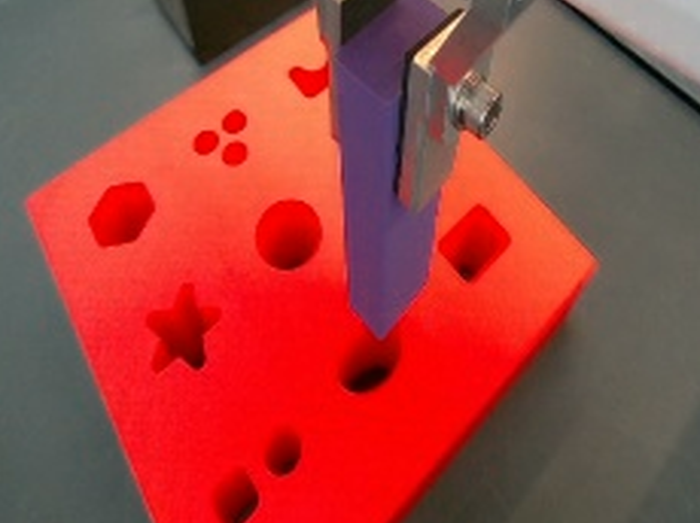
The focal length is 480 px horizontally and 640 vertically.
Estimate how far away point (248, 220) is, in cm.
26.2
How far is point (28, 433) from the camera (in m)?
0.261
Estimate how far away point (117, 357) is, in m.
0.227
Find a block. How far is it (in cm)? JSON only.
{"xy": [272, 445], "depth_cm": 21.9}
